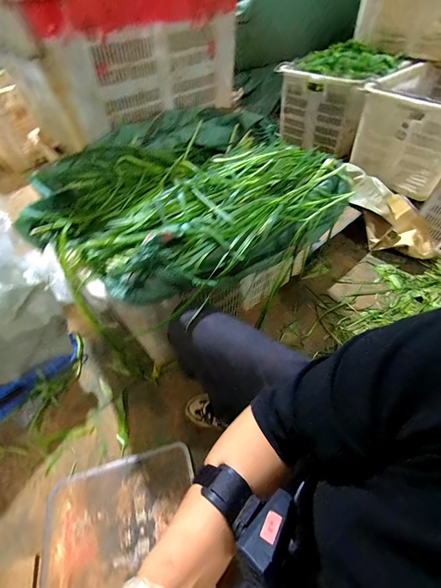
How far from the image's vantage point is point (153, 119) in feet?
2.779

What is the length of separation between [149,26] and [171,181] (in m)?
0.409

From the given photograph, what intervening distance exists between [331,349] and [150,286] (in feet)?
2.284

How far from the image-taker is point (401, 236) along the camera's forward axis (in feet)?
3.823

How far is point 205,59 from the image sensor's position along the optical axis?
83.3 centimetres

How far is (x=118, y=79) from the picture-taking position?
72.9 cm

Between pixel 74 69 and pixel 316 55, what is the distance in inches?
52.68

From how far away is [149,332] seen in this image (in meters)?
0.593

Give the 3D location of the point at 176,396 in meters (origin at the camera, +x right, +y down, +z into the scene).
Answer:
(-0.139, 0.323, 0.871)

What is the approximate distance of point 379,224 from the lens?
119.4 centimetres

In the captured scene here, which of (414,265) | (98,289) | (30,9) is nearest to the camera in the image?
(98,289)

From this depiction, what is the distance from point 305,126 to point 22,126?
1.711 metres

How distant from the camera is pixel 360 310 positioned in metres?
1.050

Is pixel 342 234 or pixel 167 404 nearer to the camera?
pixel 167 404

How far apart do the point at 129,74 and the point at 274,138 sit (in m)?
0.429

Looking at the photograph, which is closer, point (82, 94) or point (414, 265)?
point (82, 94)

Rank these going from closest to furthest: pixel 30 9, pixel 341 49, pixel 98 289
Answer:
pixel 98 289 < pixel 30 9 < pixel 341 49

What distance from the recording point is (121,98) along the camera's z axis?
760 millimetres

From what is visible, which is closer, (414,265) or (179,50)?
(179,50)

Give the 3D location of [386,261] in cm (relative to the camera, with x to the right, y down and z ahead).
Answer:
(72.4, -14.1, 120.0)

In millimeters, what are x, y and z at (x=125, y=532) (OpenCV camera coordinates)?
(-206, 516, 597)

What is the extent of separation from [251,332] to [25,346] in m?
0.689

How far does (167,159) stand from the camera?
2.648 ft
